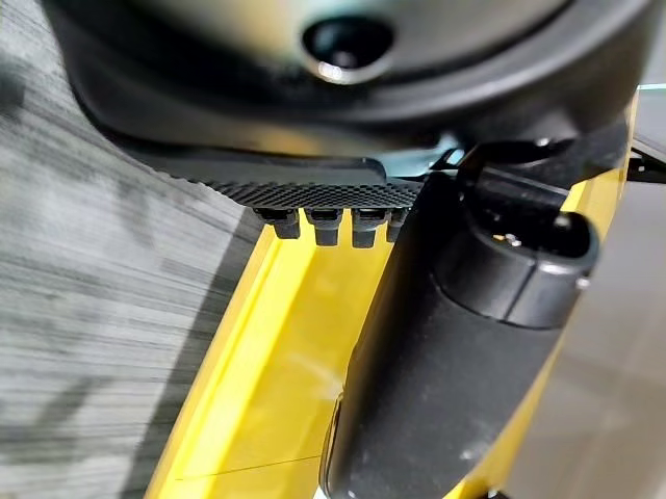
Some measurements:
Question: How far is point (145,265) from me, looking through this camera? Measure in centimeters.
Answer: It's 57.7 cm away.

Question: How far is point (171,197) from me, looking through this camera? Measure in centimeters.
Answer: It's 57.4 cm away.

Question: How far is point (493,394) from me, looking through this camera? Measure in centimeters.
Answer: It's 7.2 cm away.

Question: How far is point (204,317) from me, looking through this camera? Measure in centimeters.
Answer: It's 68.5 cm away.

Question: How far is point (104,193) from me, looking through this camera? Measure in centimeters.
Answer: It's 50.9 cm away.

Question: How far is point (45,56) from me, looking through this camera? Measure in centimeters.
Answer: It's 42.0 cm away.

